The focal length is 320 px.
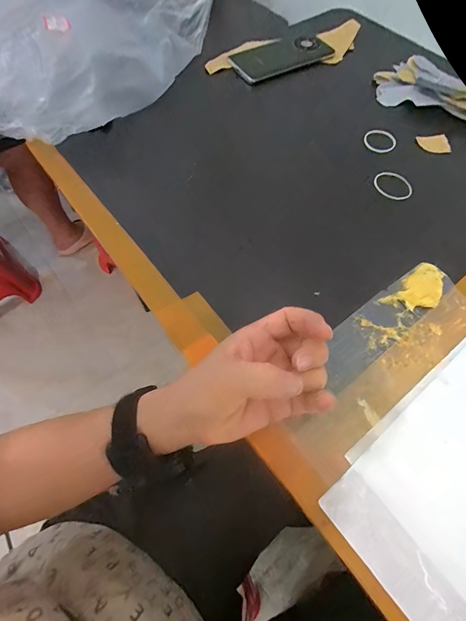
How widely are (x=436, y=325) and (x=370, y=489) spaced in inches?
6.16

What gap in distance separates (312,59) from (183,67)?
0.19 m

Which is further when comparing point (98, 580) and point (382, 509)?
point (98, 580)

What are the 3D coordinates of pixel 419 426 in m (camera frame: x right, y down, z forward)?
(0.147, 0.091, 0.251)

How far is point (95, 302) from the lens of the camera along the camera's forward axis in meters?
1.35

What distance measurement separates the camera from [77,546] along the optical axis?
0.34 meters

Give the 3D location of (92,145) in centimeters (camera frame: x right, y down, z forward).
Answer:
(-17.9, -21.0, 40.5)

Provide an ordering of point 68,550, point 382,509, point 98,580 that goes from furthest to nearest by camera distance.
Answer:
point 68,550 → point 98,580 → point 382,509

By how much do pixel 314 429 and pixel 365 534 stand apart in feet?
0.24

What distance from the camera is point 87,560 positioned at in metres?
0.33

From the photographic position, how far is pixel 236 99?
48.0cm

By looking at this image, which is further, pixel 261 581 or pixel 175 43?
pixel 261 581

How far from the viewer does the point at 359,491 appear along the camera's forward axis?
0.23 meters

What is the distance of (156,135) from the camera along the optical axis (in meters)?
0.45

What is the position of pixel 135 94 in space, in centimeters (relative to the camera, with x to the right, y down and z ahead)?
(-12.2, -27.0, 39.7)

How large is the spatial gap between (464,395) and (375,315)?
0.09 m

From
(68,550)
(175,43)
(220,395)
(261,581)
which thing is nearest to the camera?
(220,395)

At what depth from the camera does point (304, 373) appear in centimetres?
21.5

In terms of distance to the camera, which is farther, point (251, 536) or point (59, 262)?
point (59, 262)

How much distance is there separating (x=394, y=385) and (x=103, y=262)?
129.5cm

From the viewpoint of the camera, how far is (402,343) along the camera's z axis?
0.28m

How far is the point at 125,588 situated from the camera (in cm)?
30.0

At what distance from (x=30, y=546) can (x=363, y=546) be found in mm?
360
